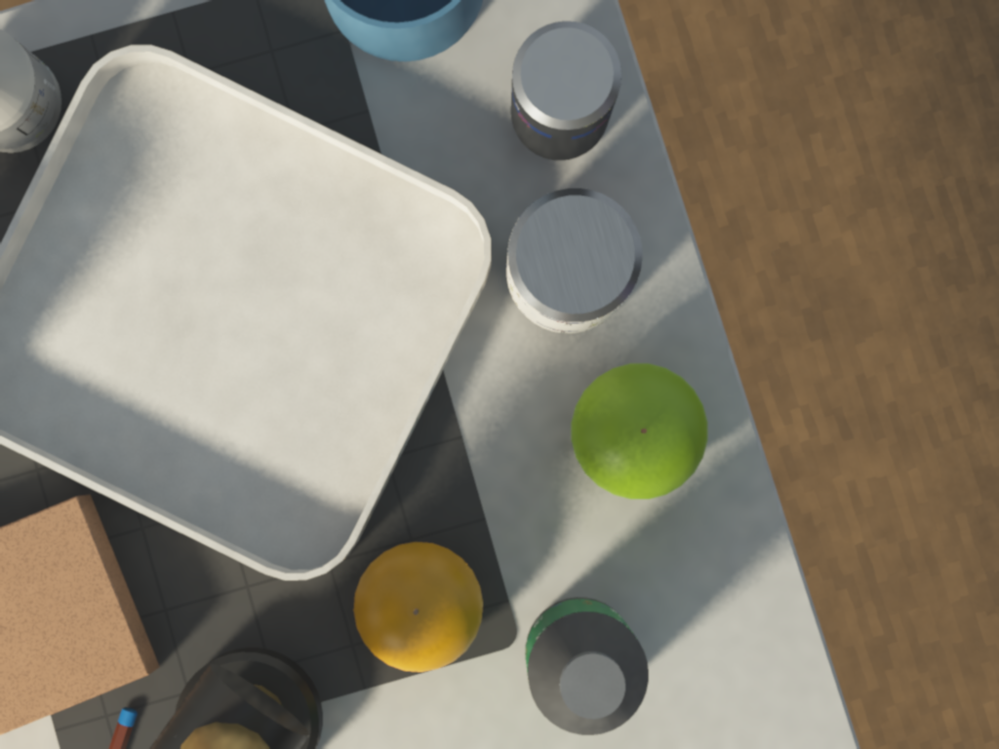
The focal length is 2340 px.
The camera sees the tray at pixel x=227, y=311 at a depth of 1.26 meters.
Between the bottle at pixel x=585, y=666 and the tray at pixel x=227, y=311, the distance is 0.31 meters.
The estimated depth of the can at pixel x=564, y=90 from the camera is 1.13 meters.
